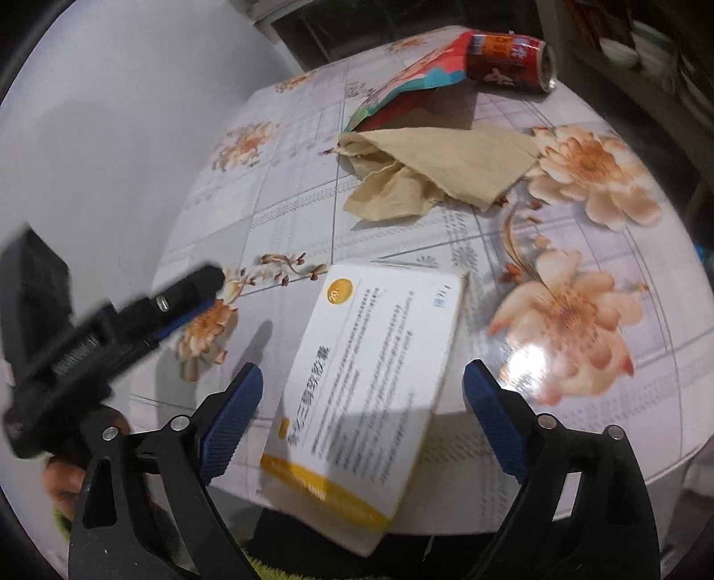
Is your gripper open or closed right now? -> It is open.
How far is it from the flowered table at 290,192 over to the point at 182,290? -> 16.4 cm
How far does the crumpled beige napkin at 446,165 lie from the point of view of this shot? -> 15.1 cm
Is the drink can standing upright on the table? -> No, the can is lying on its side.
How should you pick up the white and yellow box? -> Grip it gently by its opposite sides so the thin cardboard doesn't get crushed.
